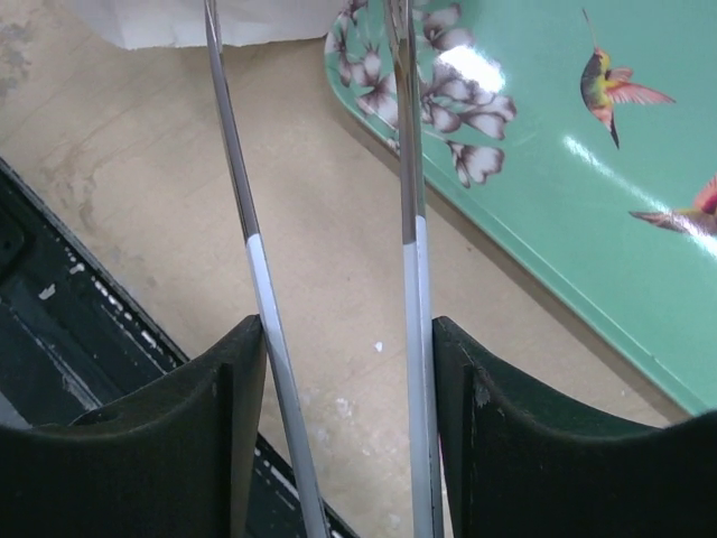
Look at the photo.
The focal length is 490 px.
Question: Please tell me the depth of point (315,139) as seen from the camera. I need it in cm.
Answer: It's about 31.6cm away.

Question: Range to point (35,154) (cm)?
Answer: About 35.3cm.

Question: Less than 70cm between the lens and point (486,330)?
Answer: Yes

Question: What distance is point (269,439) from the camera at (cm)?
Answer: Maybe 31.5cm.

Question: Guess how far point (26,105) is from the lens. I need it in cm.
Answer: 35.5cm.

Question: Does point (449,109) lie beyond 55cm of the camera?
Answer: No

